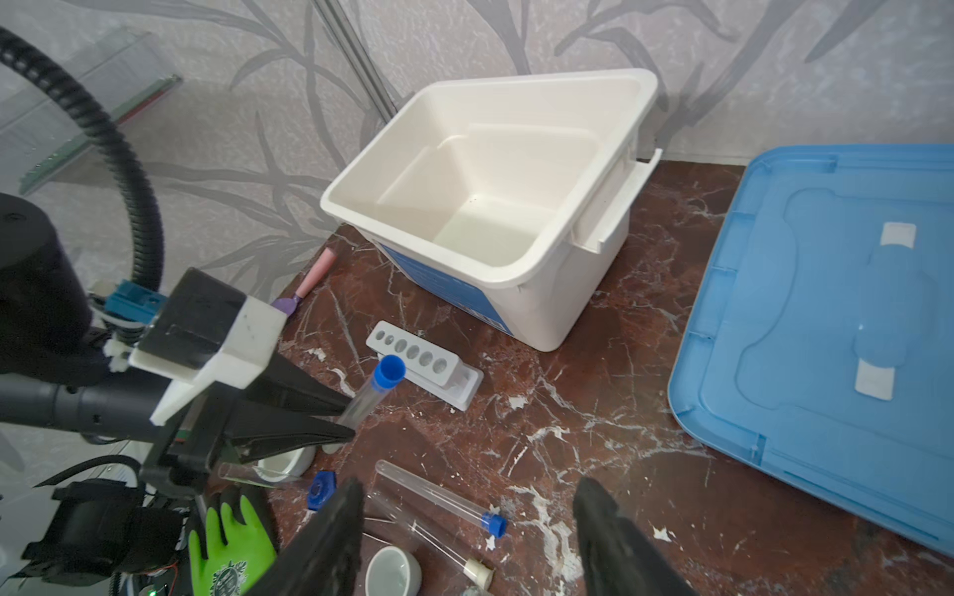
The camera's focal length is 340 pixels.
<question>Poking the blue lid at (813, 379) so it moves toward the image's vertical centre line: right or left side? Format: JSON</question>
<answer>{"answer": "right"}</answer>
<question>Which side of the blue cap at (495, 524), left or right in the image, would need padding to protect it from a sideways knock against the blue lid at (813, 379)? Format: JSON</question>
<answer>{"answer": "right"}</answer>
